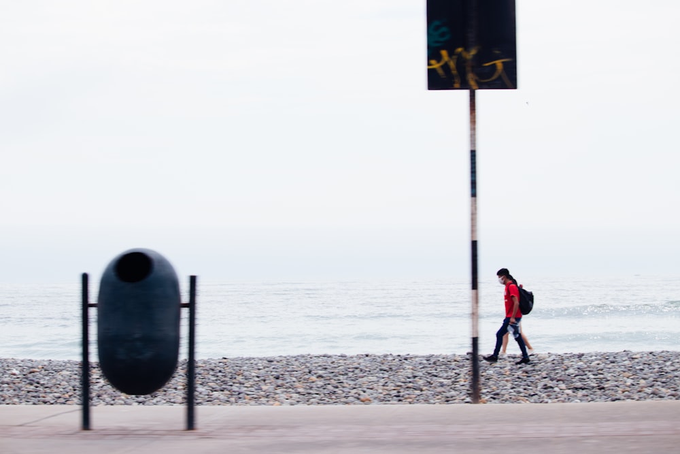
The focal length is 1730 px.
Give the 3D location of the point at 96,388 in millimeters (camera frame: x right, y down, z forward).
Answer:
(-3530, 2344, 25094)

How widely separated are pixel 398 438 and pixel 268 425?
1665 millimetres

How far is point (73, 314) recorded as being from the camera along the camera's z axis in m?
70.4

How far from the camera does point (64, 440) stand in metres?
13.3

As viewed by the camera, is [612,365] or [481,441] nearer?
[481,441]

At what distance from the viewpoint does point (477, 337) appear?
16719 mm

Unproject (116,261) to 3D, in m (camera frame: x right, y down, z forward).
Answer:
(-1.73, 0.26, 13.42)

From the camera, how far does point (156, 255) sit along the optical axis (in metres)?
13.5

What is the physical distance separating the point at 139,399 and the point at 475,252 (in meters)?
8.16

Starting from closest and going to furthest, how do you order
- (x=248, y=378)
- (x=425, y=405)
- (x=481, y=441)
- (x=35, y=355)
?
(x=481, y=441)
(x=425, y=405)
(x=248, y=378)
(x=35, y=355)

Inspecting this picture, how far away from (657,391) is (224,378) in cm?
724

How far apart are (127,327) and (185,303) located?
1.62 ft

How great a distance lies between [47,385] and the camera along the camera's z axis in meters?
26.3

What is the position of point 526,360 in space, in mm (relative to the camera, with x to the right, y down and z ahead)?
(3009, 2149, 27937)

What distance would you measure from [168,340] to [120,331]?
40cm

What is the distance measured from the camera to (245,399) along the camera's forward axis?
77.0ft

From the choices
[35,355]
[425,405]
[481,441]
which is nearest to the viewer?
[481,441]

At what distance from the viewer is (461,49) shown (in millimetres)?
17219

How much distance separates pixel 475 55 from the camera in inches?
676

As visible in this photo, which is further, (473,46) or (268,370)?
(268,370)

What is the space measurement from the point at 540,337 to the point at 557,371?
976 inches

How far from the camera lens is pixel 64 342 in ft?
165
